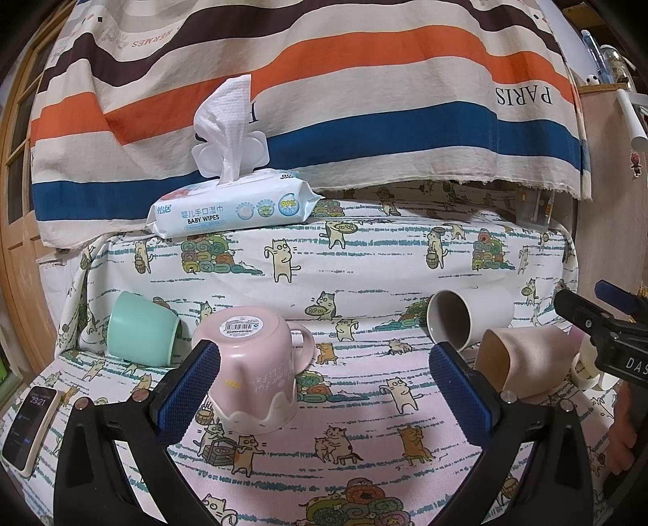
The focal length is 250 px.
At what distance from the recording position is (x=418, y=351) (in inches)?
11.26

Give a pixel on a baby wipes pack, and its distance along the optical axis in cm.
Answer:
(230, 206), 26.3 cm

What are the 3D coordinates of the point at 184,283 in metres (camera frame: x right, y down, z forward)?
(-0.187, 0.018, 0.299)

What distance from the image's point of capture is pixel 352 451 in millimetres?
162

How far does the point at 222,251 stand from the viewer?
0.29m

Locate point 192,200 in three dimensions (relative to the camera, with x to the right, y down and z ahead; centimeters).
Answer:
(-15.3, -8.2, 25.5)

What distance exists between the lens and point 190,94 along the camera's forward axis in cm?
25.0

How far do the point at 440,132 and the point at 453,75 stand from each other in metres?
0.09

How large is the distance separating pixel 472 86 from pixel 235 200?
1.152 feet

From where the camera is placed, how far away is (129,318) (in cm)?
23.7

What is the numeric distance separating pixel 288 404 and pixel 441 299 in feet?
0.77

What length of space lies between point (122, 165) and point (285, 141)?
0.26 metres

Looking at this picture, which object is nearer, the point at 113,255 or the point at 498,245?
the point at 113,255

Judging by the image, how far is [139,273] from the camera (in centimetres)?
28.3

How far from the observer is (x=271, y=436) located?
0.580 ft

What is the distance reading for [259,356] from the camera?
6.44 inches

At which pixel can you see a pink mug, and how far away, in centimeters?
[254, 366], 16.1 centimeters

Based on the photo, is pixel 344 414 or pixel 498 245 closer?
pixel 344 414

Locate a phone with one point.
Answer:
(28, 424)

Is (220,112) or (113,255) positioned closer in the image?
(220,112)

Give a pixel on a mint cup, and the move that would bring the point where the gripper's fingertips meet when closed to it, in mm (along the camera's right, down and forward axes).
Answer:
[141,330], offset (-222, 39, 110)
